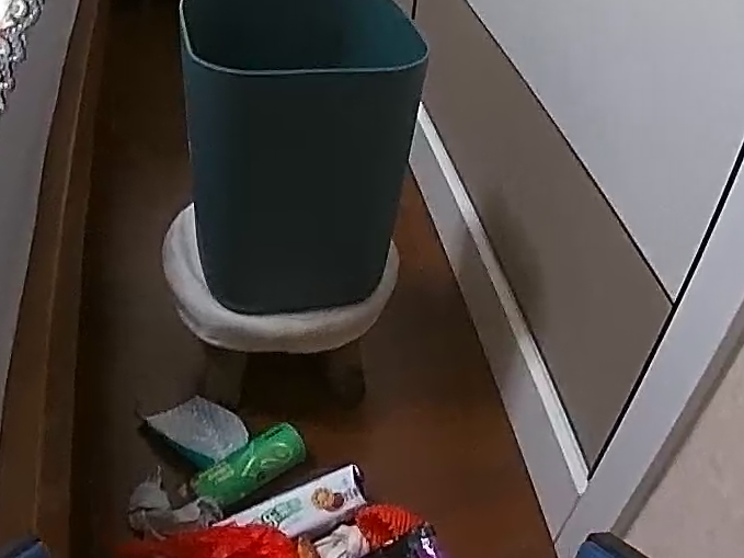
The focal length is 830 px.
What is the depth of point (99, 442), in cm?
99.2
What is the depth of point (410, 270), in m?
1.234
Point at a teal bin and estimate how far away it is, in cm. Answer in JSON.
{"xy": [301, 78], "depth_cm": 73.5}
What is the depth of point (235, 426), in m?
1.001
